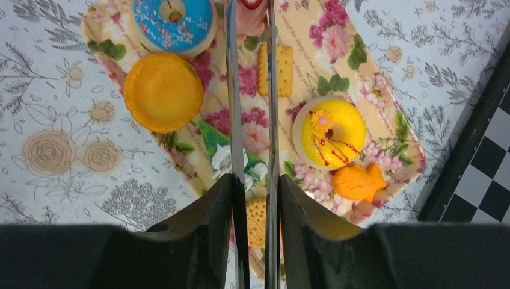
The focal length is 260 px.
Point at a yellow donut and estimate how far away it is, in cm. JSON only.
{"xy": [163, 90], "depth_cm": 21.0}
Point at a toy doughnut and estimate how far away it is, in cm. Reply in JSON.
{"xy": [328, 129], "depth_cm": 23.0}
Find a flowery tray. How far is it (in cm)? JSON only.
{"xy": [335, 67], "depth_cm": 26.1}
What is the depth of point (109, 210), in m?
0.232
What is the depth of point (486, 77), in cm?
29.9
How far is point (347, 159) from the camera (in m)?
0.234
